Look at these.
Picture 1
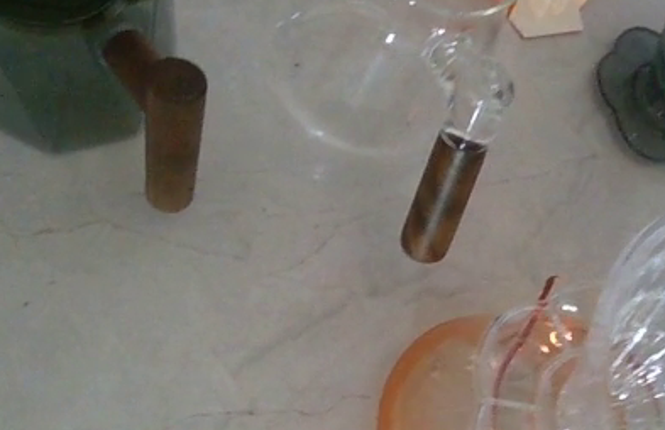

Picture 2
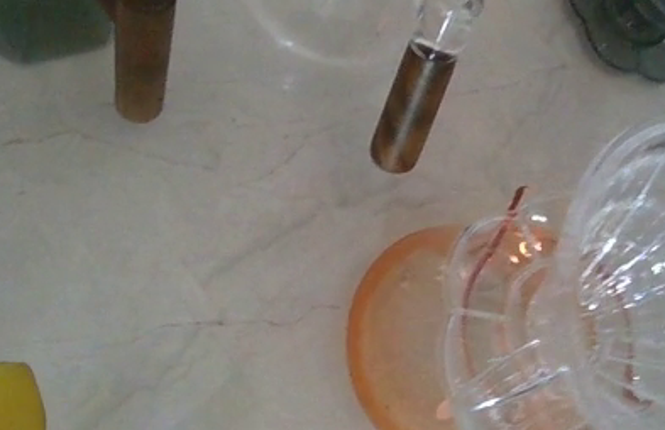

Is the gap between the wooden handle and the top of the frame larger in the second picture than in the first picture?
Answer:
no
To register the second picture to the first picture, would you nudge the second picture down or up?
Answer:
down
